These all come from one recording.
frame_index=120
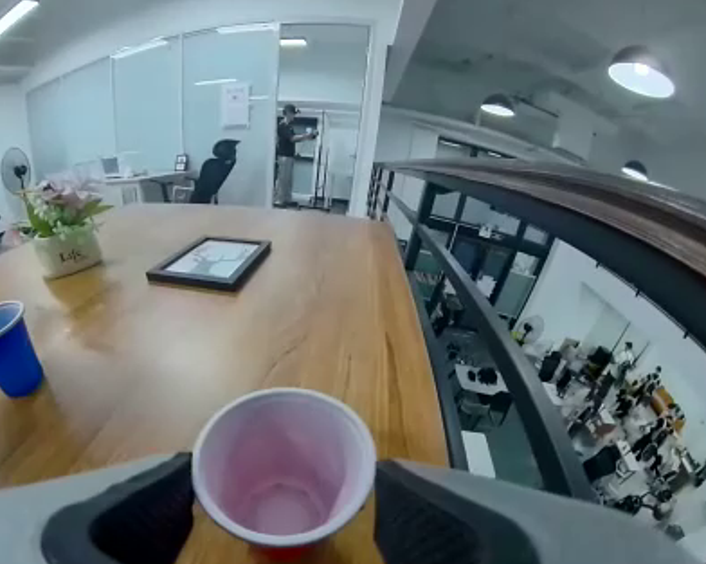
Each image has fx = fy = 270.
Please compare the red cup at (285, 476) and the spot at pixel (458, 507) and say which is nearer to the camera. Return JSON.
{"estimate": "spot at pixel (458, 507)"}
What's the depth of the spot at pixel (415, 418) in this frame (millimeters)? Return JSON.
{"estimate_mm": 239}
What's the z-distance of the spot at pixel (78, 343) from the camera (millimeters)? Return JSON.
{"estimate_mm": 205}
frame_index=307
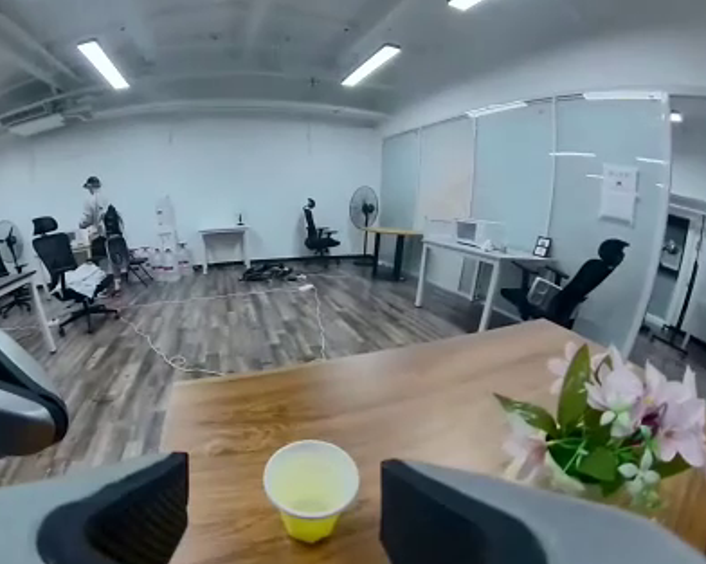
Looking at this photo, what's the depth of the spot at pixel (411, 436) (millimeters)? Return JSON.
{"estimate_mm": 326}
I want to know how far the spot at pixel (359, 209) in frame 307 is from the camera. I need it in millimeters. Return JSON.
{"estimate_mm": 5386}
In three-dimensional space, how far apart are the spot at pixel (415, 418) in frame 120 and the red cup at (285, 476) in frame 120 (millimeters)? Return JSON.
{"estimate_mm": 167}
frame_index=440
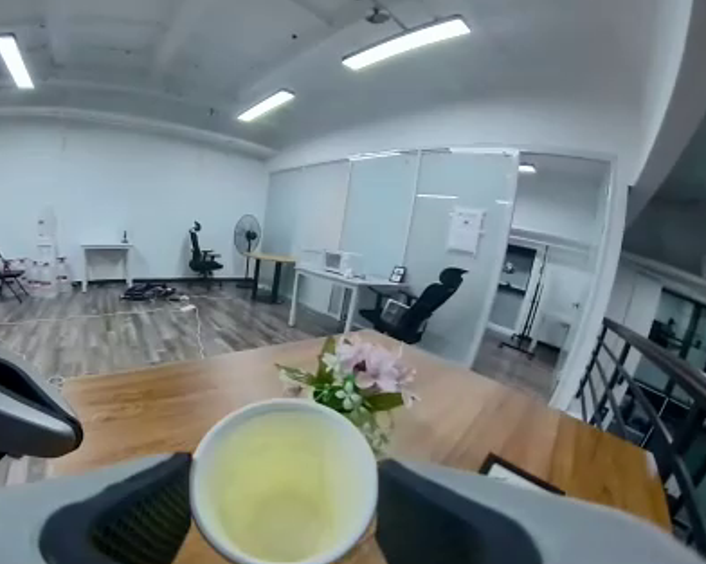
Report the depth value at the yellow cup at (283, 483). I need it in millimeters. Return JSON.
{"estimate_mm": 90}
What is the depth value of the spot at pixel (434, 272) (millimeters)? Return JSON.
{"estimate_mm": 3309}
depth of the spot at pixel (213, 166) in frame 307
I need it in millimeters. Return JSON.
{"estimate_mm": 4169}
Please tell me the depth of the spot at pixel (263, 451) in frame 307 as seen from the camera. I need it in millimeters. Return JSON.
{"estimate_mm": 270}
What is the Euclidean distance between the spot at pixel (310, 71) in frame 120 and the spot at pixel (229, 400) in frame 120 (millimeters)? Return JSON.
{"estimate_mm": 5100}
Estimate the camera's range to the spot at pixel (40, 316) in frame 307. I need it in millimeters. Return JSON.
{"estimate_mm": 1262}
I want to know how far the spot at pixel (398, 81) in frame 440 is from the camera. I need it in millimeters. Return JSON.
{"estimate_mm": 3395}
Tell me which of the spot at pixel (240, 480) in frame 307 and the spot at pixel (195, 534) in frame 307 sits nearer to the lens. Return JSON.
{"estimate": "spot at pixel (195, 534) in frame 307"}
